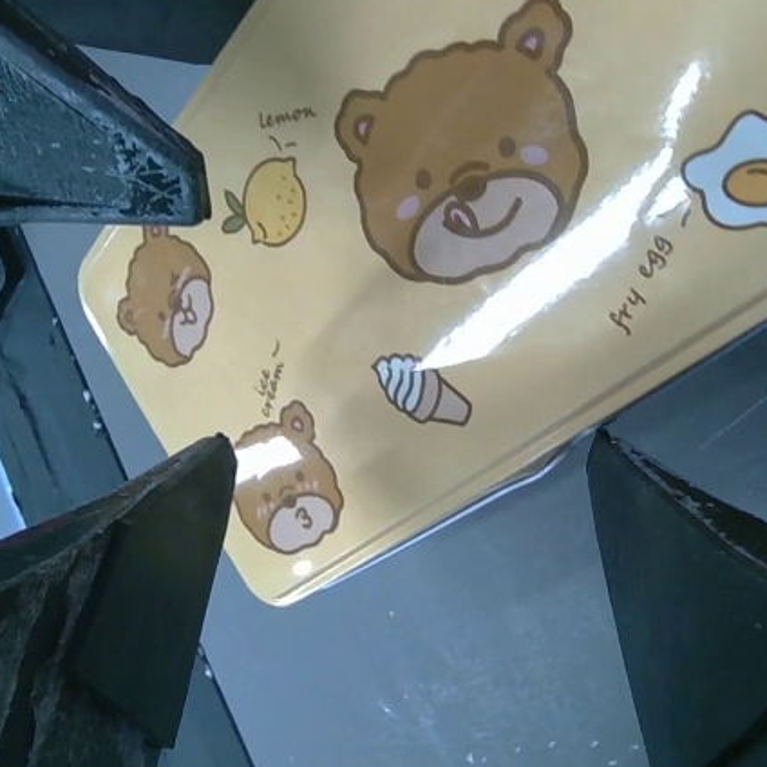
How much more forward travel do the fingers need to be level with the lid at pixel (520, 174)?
1.1 in
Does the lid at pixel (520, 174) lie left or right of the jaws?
right
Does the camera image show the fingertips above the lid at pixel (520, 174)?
no
